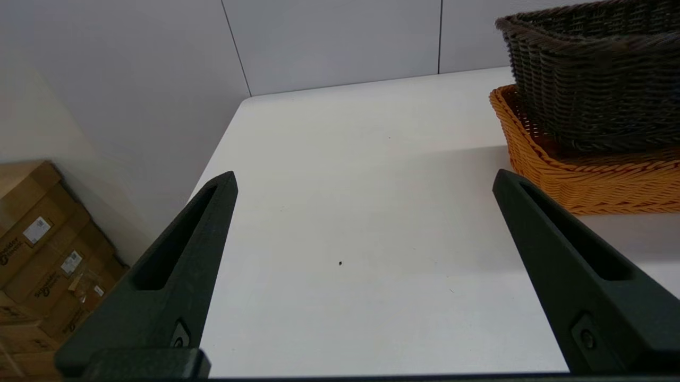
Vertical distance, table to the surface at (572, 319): 21.1 cm
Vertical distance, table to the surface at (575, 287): 21.8 cm
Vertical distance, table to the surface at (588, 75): 15.7 cm
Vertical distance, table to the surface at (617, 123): 10.8 cm
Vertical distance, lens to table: 29.2 cm
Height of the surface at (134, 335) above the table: 23.3 cm
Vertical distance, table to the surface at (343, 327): 0.0 cm
